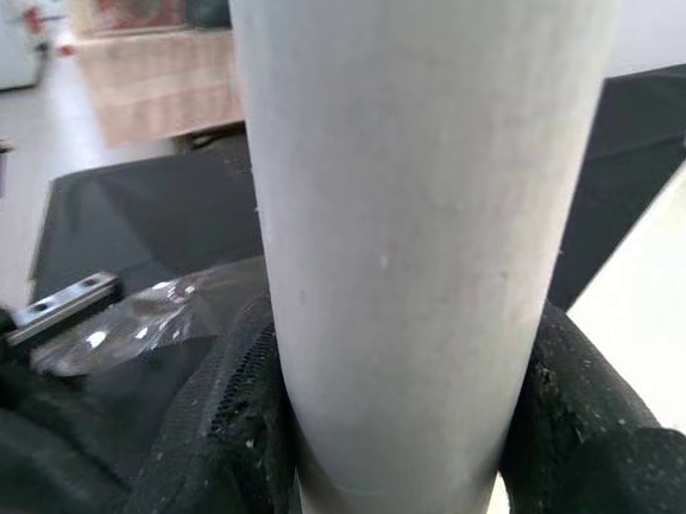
> Which object lies further away from the lens, the spot at x=195, y=289 or the spot at x=35, y=317? Answer in a sentence.
The more distant is the spot at x=195, y=289.
> Taking depth into account, what's the distance between the spot at x=453, y=148 and the spot at x=46, y=273? Tell me briefly.
Straight line: 13.8 in.
> What is the distance between the camera and the spot at x=46, y=273? Tell me briefly.
Around 12.8 in.
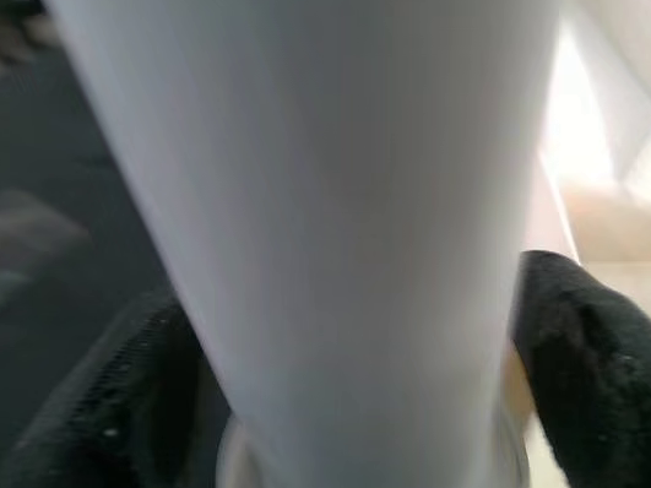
> Taking depth into account, what's the distance between the spot at x=421, y=433 and the spot at x=323, y=439? Tell me briefly.
Straight line: 0.5 in.
> What is the distance between the camera and the spot at x=421, y=433? Tell me briefly.
Around 2.7 in.
